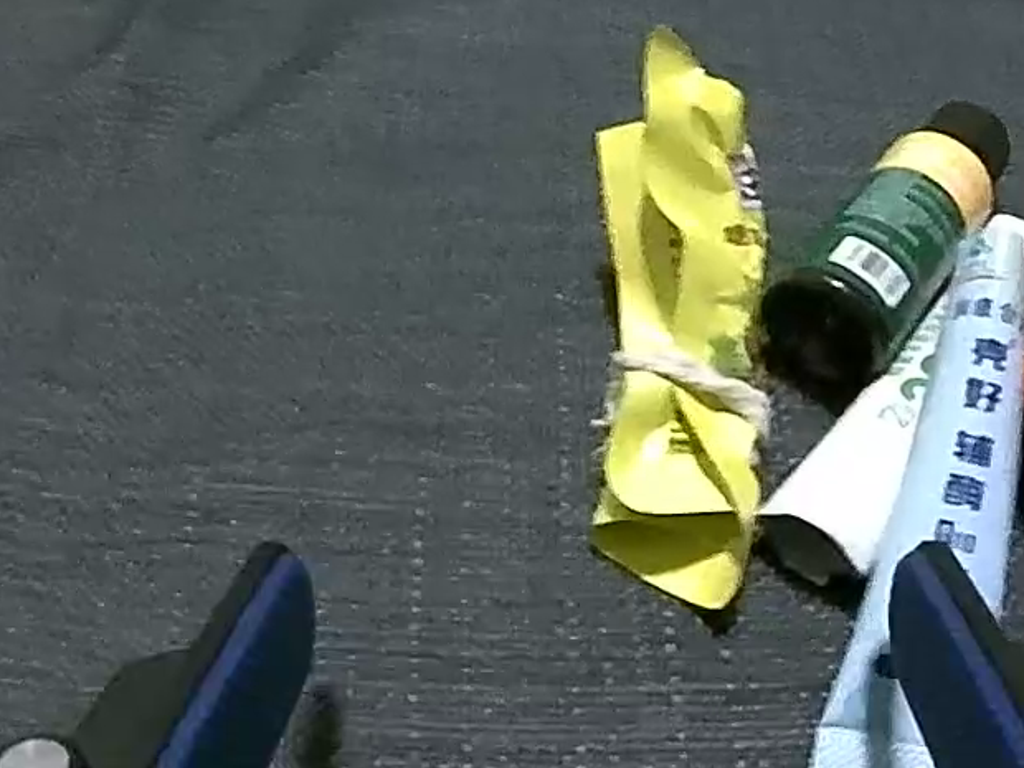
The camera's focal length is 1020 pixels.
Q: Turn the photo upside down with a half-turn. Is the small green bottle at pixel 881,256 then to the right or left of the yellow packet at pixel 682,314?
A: left
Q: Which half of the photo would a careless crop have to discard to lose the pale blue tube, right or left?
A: right
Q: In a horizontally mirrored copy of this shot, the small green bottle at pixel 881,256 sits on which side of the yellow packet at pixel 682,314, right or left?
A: left
